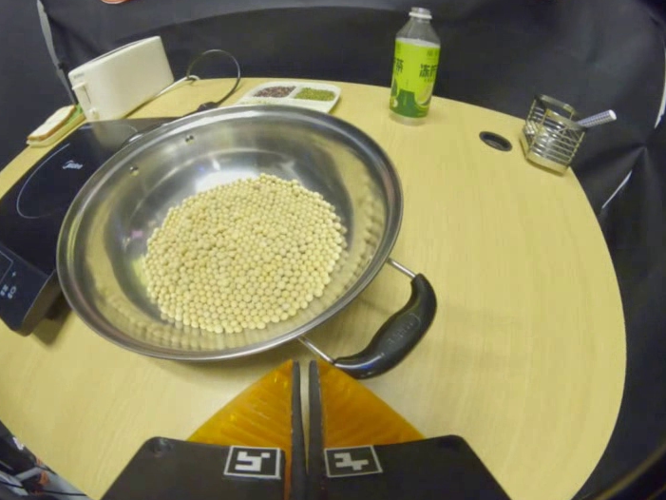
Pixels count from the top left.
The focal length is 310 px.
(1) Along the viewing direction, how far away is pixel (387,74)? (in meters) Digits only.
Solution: 0.572
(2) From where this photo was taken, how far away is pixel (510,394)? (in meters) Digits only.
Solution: 0.188
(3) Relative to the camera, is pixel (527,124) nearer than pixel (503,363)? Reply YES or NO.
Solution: NO
